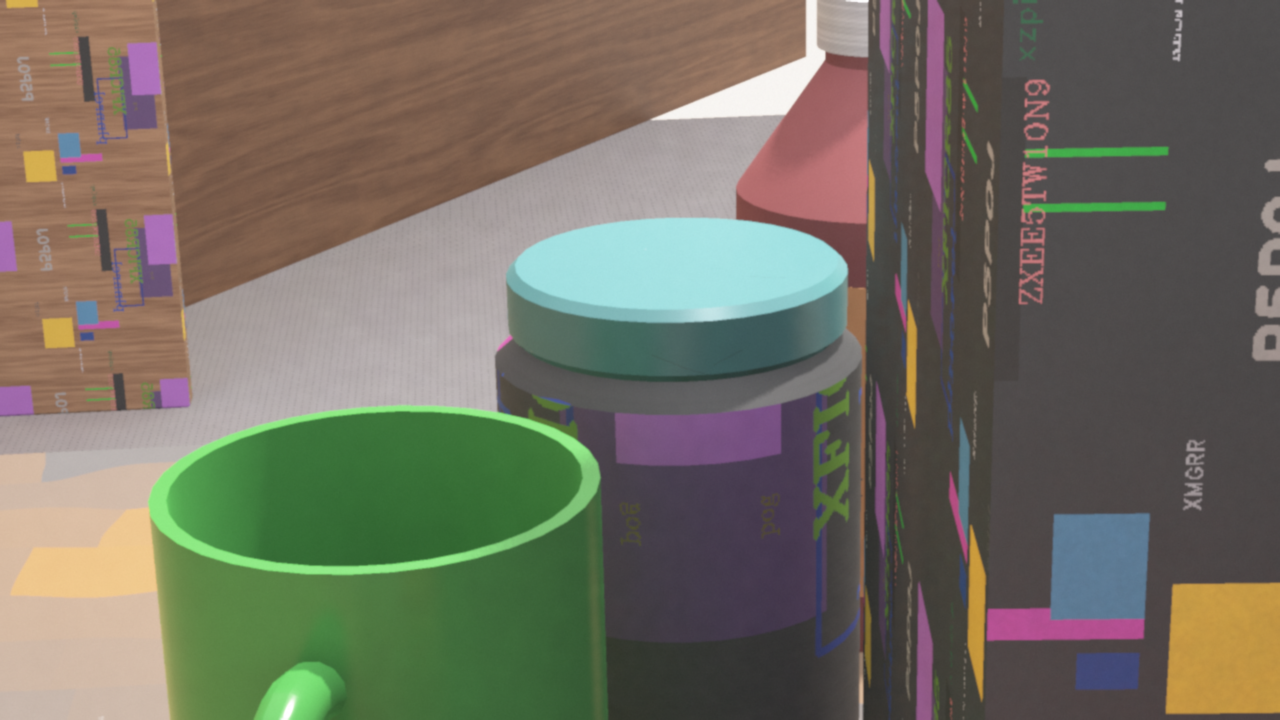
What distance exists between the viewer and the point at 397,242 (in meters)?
4.089

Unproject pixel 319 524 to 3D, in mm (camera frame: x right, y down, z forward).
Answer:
(-60, 31, 435)

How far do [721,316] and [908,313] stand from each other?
0.098 meters

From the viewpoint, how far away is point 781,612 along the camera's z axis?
0.471m

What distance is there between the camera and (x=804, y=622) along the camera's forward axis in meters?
0.476

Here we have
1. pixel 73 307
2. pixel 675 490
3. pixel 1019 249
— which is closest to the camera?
pixel 1019 249

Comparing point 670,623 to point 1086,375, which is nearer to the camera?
point 1086,375

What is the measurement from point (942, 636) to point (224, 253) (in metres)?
3.589

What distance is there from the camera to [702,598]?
465mm

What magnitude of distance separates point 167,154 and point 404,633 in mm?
2903

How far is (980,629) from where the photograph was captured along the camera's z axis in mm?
264

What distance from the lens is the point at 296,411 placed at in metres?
3.273

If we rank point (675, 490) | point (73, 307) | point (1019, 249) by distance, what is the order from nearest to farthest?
1. point (1019, 249)
2. point (675, 490)
3. point (73, 307)

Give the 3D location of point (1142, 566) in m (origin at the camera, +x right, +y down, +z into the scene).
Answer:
(0.055, 0.023, 0.254)

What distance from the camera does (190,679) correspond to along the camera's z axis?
0.383m

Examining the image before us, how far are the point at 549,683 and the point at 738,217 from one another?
20.5cm

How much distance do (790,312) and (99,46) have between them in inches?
110.33

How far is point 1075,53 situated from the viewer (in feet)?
0.774

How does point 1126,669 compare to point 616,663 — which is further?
point 616,663

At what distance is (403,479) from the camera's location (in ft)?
1.431

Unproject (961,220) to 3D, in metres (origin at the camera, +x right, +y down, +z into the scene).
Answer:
(0.039, -0.017, 0.278)

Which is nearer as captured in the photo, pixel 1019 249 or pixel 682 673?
pixel 1019 249

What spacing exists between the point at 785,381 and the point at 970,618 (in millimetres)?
188
